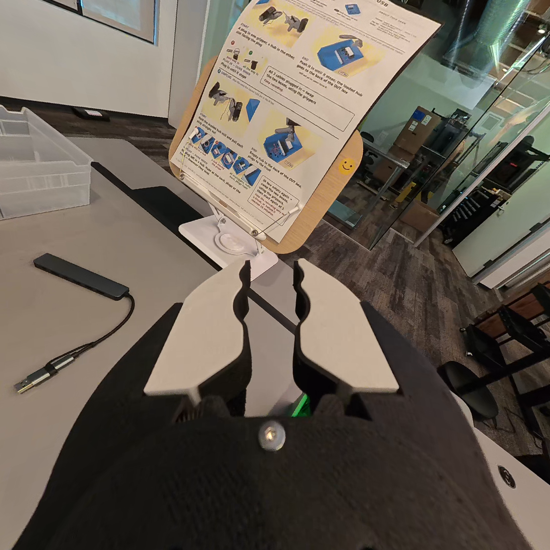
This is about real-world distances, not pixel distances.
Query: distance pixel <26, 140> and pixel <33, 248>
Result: 30 cm
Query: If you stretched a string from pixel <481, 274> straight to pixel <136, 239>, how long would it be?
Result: 430 cm
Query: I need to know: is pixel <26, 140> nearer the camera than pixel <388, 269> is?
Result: Yes
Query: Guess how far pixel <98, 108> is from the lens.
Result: 246 cm
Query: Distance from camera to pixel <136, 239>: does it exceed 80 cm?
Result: No
